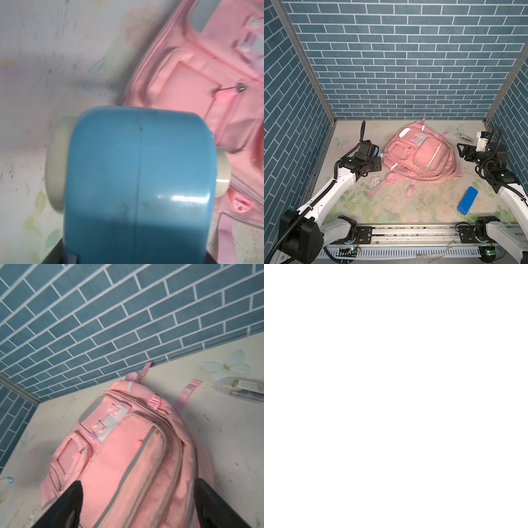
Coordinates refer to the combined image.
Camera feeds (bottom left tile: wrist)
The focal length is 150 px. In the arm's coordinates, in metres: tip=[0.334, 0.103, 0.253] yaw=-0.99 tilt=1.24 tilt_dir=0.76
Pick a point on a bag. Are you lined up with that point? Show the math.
Bag: pixel (127, 458)
Where the gripper would land if lowered vertically: (190, 517)
Offset right in the image ~ -0.096 m
Offset up in the image ~ 0.093 m
Image right, in the arm's axes = (cos(yaw), sin(yaw)) = (cos(-0.99), sin(-0.99)) = (0.549, -0.836)
Image up, in the arm's axes = (-sin(yaw), cos(yaw)) = (0.836, 0.549)
Move = offset right * image right + offset up * image up = -0.096 * (0.549, -0.836) + 0.093 * (0.836, 0.549) = (0.025, 0.131) m
New position = tip + move = (0.334, 0.103) + (0.025, 0.131) = (0.359, 0.234) m
Distance to move = sqrt(0.025**2 + 0.131**2) = 0.133 m
Lined up (within 0.02 m)? 0.133 >= 0.02, so no
